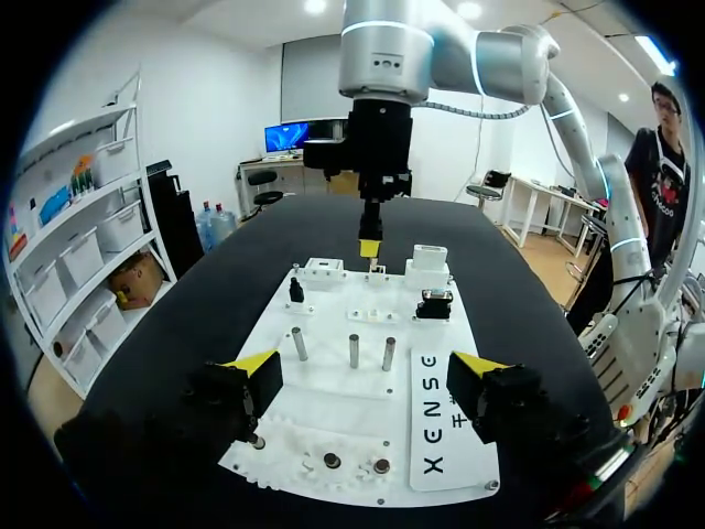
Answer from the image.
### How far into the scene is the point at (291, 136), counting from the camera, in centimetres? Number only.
252.9

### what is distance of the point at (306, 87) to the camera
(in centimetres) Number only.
242.0

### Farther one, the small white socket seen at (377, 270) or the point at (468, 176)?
point at (468, 176)

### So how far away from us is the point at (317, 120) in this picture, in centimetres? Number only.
261.9

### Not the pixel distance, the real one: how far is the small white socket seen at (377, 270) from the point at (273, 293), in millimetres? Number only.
152

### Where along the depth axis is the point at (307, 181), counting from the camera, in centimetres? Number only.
283.4

